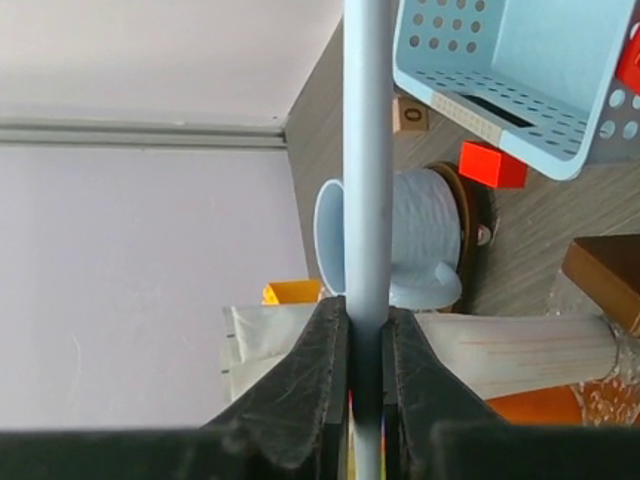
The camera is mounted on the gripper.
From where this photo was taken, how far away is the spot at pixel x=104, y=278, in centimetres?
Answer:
Roughly 89.2cm.
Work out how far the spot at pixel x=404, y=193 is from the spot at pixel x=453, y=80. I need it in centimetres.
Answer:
Roughly 9.0cm.
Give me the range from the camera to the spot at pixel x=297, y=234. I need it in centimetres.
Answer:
Roughly 100.8cm.
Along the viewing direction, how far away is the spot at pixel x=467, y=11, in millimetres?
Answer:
Roughly 453mm.
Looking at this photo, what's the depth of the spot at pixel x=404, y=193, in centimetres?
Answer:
Roughly 47.5cm.
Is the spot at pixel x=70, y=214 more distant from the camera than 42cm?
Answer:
Yep.
